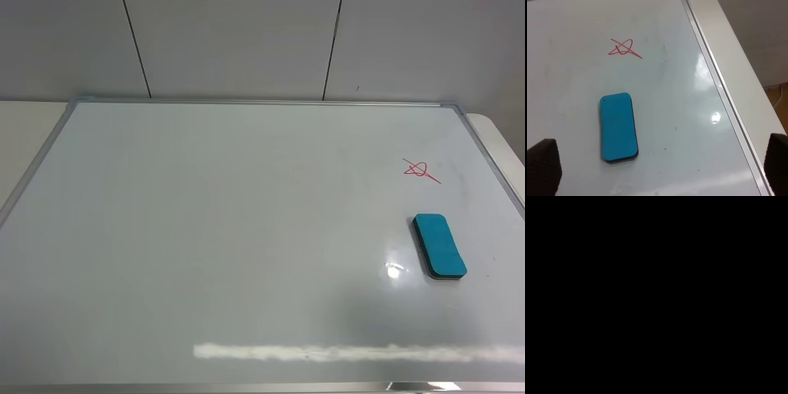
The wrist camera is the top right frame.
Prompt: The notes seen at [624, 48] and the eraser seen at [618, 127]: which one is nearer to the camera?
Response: eraser

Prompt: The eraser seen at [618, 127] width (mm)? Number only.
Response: 60

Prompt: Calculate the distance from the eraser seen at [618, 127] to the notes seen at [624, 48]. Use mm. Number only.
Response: 223

